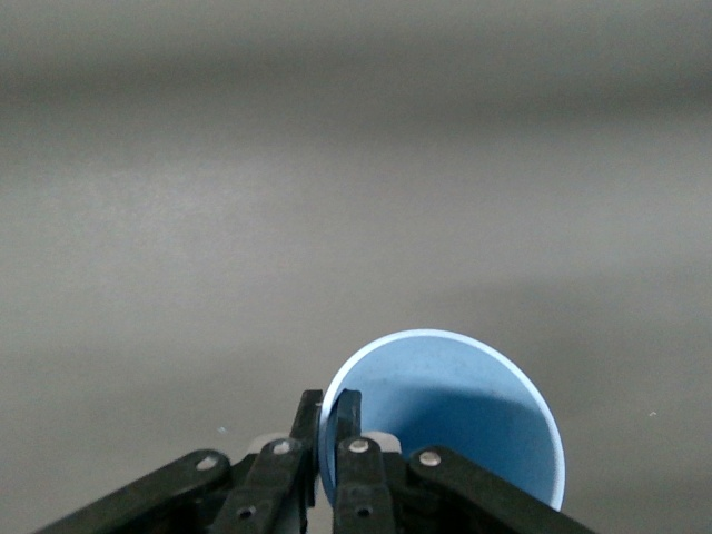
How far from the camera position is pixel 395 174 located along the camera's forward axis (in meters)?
0.416

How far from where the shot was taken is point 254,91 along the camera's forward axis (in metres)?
0.410

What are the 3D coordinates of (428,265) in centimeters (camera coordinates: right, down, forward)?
(6.8, -0.6, 42.3)

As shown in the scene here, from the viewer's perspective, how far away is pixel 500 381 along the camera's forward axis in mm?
160

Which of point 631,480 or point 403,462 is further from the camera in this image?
point 631,480

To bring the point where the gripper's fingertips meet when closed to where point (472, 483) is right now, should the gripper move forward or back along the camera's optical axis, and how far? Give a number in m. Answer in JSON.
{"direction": "back", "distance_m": 0.063}

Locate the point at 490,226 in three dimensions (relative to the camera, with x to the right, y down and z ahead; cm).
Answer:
(12.7, -4.4, 42.0)

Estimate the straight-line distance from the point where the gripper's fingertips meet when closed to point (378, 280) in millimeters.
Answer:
267

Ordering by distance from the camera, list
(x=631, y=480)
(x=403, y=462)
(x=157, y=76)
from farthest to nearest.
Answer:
(x=631, y=480) → (x=157, y=76) → (x=403, y=462)

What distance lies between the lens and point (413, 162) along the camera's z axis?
1.361ft

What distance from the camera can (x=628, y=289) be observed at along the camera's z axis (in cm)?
42.4

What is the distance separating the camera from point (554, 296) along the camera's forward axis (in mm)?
425

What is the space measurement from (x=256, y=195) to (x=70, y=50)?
22.3cm

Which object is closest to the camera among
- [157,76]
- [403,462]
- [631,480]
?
[403,462]

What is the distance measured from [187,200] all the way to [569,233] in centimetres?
37.4

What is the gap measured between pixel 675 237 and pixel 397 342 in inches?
15.58

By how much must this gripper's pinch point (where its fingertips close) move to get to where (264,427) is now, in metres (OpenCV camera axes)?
(-0.087, 0.097, 0.274)

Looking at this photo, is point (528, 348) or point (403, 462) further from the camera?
point (528, 348)

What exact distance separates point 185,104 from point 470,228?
300 mm

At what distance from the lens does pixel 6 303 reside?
428 millimetres

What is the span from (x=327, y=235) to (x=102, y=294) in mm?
232

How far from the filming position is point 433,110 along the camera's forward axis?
0.411 metres

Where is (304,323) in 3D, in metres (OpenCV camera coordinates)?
(-0.055, 0.051, 0.429)

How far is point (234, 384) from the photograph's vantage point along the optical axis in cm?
43.4

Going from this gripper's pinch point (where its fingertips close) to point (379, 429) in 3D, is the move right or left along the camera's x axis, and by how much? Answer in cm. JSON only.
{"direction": "right", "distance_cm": 1.9}

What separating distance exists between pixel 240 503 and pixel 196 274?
0.364m
